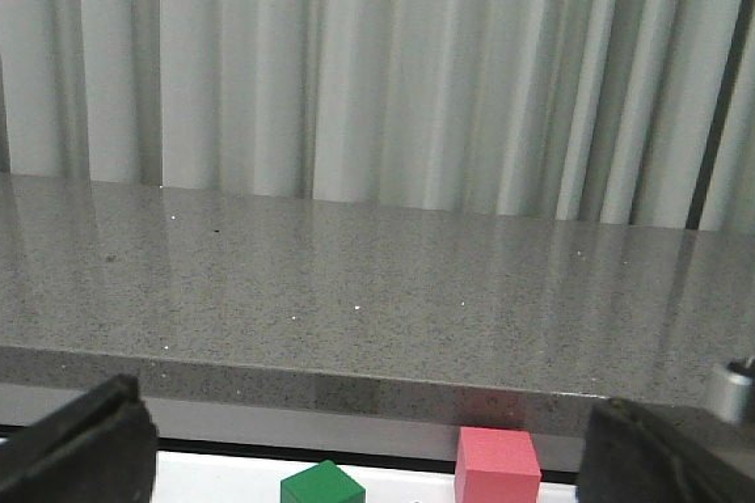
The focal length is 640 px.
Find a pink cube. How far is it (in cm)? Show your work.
Pixel: (498, 470)
Edge pixels: (454, 477), (539, 484)
Span in the image = √((539 − 454)² + (484 − 477)²) = 85 px
Real span ≈ 6.9 cm
Distance from the camera = focal length × real span / span in the image = 640 × 6.9 / 85 = 52.0 cm
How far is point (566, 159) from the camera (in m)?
1.150
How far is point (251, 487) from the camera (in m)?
0.561
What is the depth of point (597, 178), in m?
1.179
